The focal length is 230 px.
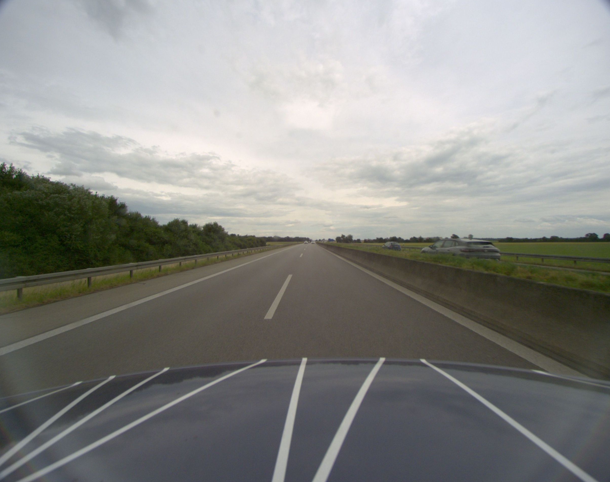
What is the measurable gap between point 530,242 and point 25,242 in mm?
39740

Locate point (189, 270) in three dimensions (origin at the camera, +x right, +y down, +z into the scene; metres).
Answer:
(-6.98, 1.80, 13.86)

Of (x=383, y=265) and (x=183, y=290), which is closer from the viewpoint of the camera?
(x=183, y=290)

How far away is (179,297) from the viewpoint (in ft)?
23.7

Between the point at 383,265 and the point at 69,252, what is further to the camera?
the point at 69,252

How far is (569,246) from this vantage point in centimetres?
711

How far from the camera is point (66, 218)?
25.0m

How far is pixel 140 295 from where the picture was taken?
24.6 feet

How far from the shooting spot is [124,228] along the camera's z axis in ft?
123

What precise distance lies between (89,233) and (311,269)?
3084 cm

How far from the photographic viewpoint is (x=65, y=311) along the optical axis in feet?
19.6

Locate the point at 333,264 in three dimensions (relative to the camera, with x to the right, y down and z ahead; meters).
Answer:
(1.89, 1.58, 15.47)

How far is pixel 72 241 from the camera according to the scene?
85.5 feet

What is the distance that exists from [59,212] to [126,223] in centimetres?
1268

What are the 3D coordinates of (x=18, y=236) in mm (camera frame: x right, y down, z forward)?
(-28246, -431, 22681)

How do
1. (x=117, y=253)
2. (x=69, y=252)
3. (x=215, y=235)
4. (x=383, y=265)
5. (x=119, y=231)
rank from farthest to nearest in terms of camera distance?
1. (x=215, y=235)
2. (x=119, y=231)
3. (x=117, y=253)
4. (x=69, y=252)
5. (x=383, y=265)

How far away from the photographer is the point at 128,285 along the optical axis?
9.22 meters

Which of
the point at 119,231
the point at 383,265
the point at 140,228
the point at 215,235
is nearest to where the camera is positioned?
the point at 383,265

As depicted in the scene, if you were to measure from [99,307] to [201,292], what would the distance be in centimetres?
264

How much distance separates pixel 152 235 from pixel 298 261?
1444 inches

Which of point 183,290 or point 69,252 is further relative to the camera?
point 69,252

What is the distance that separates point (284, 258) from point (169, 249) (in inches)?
1312

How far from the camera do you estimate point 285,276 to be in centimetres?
1071
